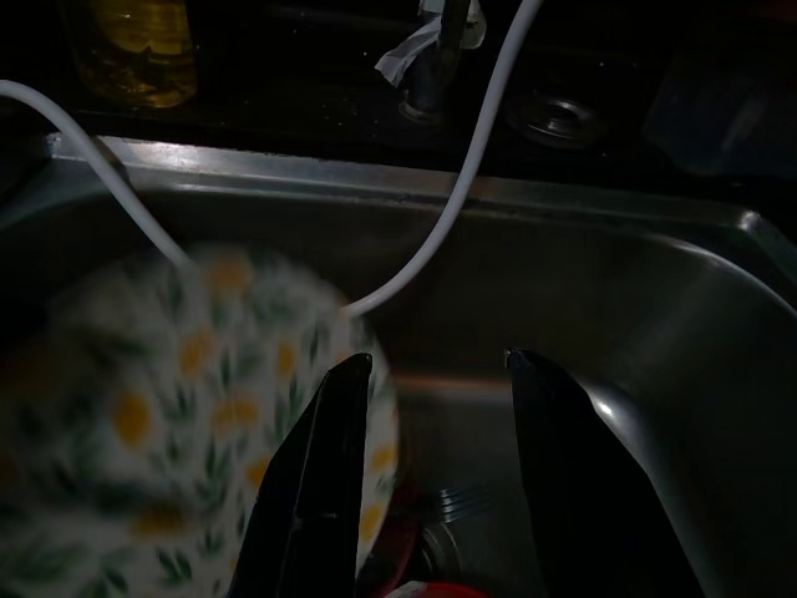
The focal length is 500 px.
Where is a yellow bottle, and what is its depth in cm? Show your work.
Location: (131, 44)
Edge pixels: (74, 53), (193, 53)
Size in pixels = 193 - 74 = 119 px
Real size ≈ 7.8 cm
Distance = focal length * real size / size in pixels = 500 * 7.8 / 119 = 32.8 cm
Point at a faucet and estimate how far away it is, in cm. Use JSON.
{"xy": [430, 75], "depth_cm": 31.6}
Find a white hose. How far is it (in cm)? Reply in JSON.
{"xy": [20, 92], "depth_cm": 30.0}
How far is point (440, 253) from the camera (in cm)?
36.2
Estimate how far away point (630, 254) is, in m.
0.360
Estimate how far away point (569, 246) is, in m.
0.361
